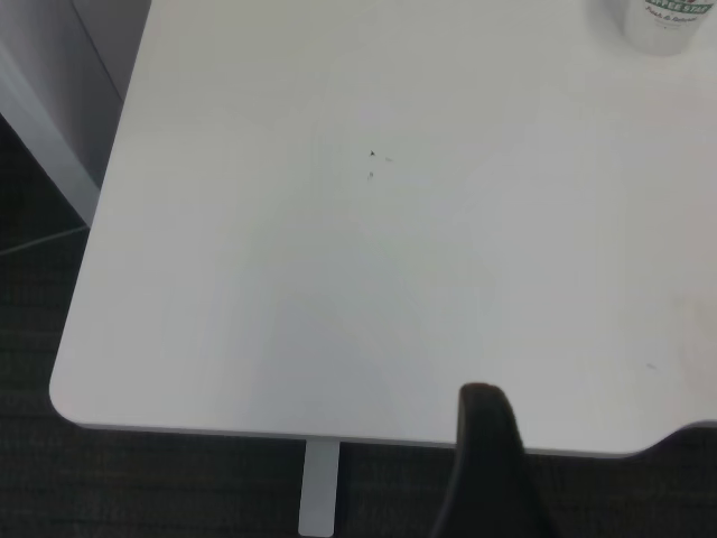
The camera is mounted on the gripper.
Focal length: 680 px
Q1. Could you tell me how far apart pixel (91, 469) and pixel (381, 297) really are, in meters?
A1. Around 1.131 meters

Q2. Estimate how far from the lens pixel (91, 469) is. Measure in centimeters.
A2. Around 141.7 centimeters

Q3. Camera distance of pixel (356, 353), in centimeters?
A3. Around 49.8 centimeters

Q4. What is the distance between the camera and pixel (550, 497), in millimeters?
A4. Around 1343 millimeters

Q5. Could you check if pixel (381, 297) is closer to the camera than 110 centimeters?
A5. Yes

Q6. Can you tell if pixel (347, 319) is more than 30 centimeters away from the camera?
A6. Yes

